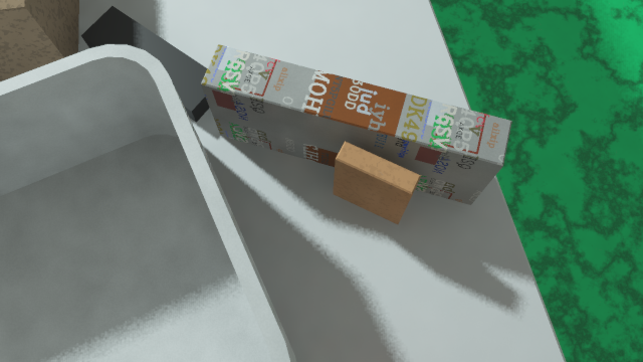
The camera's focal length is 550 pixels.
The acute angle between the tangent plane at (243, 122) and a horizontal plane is 90°.
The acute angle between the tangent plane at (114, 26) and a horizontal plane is 0°.
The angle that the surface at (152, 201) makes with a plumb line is 90°.
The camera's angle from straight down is 21°.
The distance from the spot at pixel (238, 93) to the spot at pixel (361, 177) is 7.8 cm.
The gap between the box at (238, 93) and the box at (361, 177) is 0.6 cm.
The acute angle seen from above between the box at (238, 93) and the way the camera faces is 74°.
